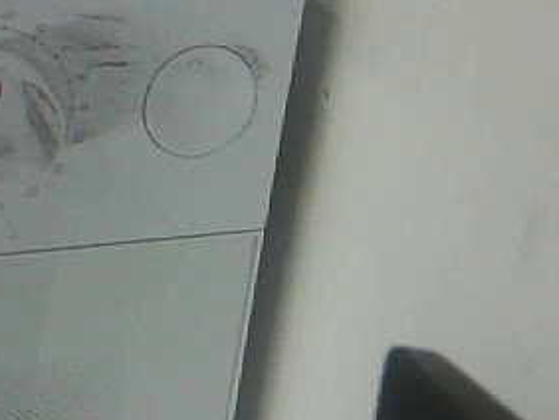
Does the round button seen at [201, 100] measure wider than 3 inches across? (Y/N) N
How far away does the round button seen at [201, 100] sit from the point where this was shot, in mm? Depth: 288 millimeters.
